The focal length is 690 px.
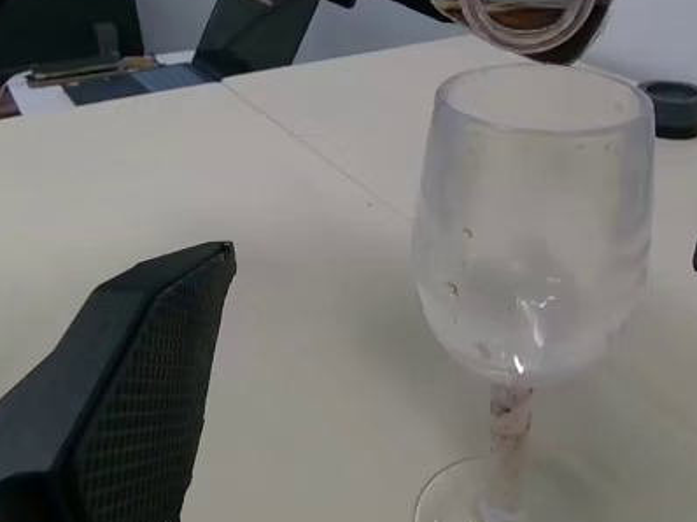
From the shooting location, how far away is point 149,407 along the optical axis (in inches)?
2.90

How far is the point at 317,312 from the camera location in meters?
0.40

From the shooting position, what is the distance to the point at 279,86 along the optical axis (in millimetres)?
747

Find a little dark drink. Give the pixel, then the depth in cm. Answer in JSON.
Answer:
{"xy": [540, 42], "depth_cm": 20.3}

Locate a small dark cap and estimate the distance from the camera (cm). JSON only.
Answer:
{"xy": [673, 107], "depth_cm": 58.4}

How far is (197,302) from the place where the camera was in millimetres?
88

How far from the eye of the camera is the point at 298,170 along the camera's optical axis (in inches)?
22.16

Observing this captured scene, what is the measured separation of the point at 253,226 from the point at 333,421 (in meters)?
0.19

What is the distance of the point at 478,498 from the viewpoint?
11.31 inches

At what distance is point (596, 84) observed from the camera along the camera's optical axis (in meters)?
0.21

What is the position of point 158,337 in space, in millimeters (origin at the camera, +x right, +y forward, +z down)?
(-20, 76, 8)

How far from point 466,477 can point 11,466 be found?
26.0 centimetres

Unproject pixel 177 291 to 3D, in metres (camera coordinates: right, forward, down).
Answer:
(-0.019, 0.082, 0.003)

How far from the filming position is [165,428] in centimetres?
7.8
